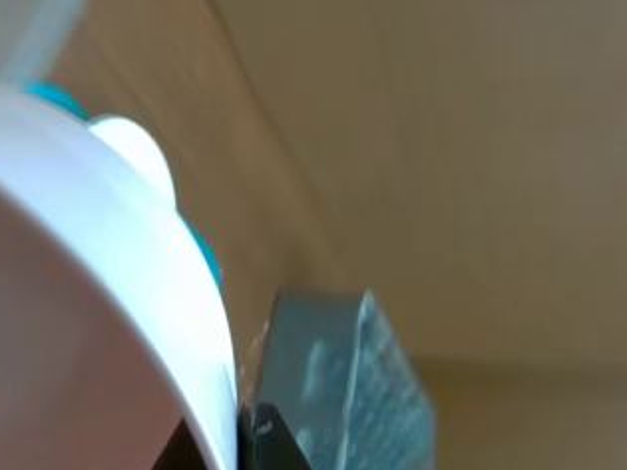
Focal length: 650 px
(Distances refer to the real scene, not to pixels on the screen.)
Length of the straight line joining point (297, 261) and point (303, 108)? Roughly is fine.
about 0.21 m
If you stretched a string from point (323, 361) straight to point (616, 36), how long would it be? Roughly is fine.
about 0.42 m
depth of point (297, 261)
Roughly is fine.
about 0.83 m
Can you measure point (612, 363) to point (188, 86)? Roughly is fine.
about 0.87 m
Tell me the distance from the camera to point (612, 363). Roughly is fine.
about 1.12 m
